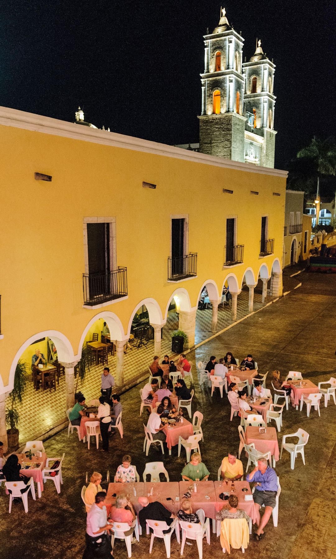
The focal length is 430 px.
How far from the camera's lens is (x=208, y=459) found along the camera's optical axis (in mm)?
8852

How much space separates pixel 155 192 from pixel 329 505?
9163mm

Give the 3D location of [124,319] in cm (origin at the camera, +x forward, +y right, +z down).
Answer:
(1216, -123, 112)

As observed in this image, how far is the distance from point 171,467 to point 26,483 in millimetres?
2823

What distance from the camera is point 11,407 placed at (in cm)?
1134

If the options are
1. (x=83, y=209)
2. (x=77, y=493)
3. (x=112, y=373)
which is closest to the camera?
(x=77, y=493)

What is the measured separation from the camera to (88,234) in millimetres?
10867

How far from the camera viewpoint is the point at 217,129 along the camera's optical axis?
34.2 metres

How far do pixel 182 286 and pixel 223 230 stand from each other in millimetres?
3906

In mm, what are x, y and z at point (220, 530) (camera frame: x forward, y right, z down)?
(6727, 810, 3913)

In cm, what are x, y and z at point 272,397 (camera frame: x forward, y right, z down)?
(1168, 281, 318)

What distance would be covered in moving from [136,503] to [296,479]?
10.7 feet

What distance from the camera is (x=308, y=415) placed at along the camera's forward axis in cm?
1073

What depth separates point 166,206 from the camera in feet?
45.0

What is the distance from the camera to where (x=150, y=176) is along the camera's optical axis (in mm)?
12688

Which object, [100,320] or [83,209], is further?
[100,320]

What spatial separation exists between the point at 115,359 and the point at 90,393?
2761 mm

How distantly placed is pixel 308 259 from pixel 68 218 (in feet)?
104

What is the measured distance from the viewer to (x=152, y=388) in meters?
11.6

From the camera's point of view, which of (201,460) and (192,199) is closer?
(201,460)

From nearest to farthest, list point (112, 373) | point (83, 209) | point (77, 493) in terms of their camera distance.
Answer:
point (77, 493), point (83, 209), point (112, 373)

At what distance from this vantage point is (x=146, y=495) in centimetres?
694
